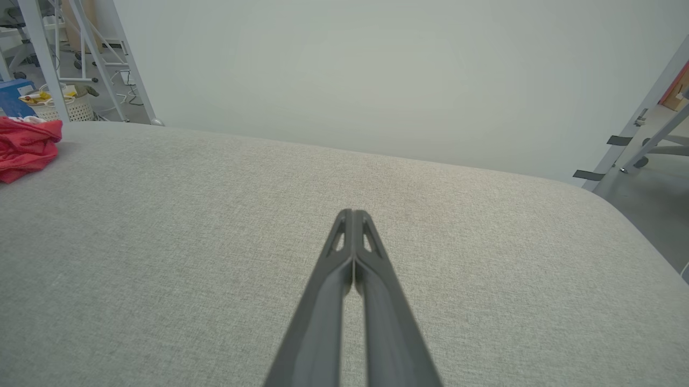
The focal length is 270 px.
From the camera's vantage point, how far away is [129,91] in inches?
66.40

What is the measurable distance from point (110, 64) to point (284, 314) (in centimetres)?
294.8

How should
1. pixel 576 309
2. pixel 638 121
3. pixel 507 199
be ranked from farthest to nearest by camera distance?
pixel 638 121, pixel 507 199, pixel 576 309

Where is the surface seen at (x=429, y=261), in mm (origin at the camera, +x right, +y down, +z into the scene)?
(87, 70, 267)

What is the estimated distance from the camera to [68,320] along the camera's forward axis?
7.99 inches

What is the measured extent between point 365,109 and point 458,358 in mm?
530

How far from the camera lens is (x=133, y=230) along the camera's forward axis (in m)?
0.273

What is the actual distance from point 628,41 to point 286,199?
65.3 cm

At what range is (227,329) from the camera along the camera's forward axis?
0.206 metres

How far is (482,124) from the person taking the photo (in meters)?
0.585

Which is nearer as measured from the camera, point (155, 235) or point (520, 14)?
point (155, 235)

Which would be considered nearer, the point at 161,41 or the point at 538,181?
the point at 538,181

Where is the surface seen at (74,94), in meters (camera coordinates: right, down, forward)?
(-1.268, -0.463, 1.183)

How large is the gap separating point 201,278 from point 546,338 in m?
0.302

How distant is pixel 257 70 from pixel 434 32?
39.7 centimetres

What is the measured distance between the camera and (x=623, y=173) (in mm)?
1176

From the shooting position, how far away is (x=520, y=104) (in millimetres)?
542

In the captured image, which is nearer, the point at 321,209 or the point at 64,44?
the point at 321,209

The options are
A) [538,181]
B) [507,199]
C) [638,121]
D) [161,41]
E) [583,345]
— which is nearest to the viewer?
[583,345]

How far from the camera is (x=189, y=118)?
754 mm

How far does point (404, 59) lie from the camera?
0.537m

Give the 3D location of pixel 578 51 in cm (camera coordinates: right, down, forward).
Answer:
(43.3, -26.1, 46.5)

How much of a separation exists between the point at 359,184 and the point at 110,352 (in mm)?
295
